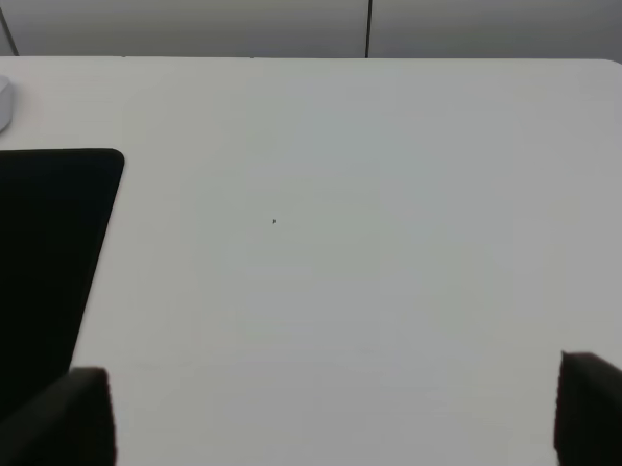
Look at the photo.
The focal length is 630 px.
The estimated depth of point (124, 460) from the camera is 36.9 cm.
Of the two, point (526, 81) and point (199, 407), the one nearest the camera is point (199, 407).
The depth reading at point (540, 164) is 54.3 cm.
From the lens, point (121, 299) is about 44.6 cm away.
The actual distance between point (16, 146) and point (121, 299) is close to 20.2 cm.
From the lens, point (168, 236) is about 48.5 cm away.
